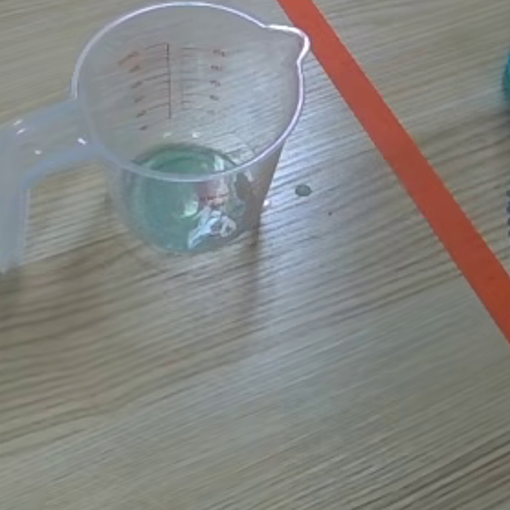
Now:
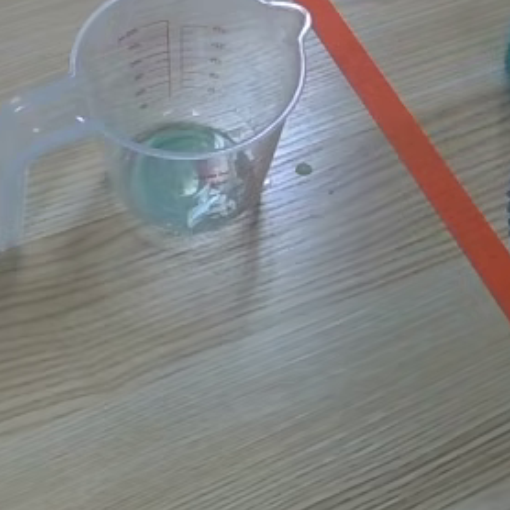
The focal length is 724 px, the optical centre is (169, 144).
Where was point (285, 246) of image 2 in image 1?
[285, 267]
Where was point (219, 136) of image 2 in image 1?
[219, 158]
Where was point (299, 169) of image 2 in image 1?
[299, 190]
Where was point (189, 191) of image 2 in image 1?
[190, 212]
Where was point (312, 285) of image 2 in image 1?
[312, 306]
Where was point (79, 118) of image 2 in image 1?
[81, 140]
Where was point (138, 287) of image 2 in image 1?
[138, 307]
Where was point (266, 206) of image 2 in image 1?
[266, 227]
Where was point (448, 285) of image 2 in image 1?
[447, 306]
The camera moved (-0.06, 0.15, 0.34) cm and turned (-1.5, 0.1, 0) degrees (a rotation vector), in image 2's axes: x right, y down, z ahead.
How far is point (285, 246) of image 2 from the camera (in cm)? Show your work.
Same point in image 1: (285, 267)
Lens distortion: small
Without the rotation = (285, 267) rotated by (1.5, -0.1, 0) degrees = (283, 248)
Disparity in x = 283 - 285 = -2 px, too small to triangulate
Estimated depth ≈ 34.2 cm
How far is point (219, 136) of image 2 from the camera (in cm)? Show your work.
Same point in image 1: (219, 158)
Lens distortion: small
Without the rotation = (219, 158) rotated by (1.5, -0.1, 0) degrees = (218, 139)
Disparity in y = 139 - 136 = 3 px, too small to triangulate
Estimated depth ≈ 37.3 cm
